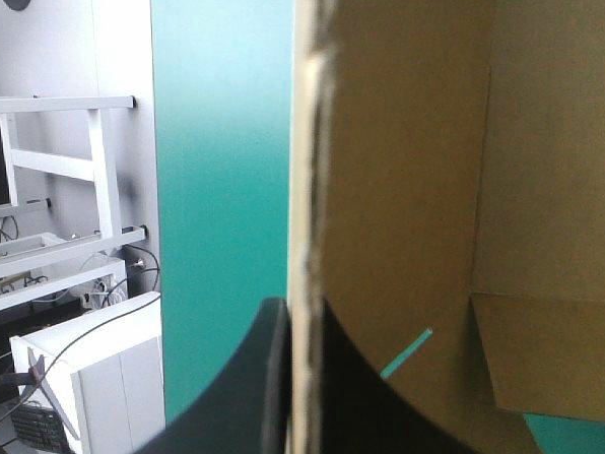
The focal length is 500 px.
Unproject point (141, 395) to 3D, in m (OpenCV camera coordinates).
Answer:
(-0.557, 0.583, 1.772)

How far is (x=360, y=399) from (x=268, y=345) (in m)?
0.023

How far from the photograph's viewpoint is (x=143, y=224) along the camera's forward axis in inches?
86.31

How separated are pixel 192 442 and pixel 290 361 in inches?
1.63

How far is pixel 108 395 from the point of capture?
168.1 centimetres

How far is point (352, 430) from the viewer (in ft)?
0.223

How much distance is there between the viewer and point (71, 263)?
223.0cm

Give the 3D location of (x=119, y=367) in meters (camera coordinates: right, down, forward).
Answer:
(-0.608, 0.464, 1.690)

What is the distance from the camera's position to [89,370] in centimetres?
162.8

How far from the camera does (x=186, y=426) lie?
0.228ft

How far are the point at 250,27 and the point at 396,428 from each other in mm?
452

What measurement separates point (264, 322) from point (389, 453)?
0.044 meters

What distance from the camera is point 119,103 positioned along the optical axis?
2.048 m

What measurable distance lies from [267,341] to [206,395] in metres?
0.019

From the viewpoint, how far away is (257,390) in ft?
0.259

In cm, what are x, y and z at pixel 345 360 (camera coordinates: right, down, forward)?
(0.7, 2.3, 8.9)

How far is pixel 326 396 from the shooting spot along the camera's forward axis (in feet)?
0.256
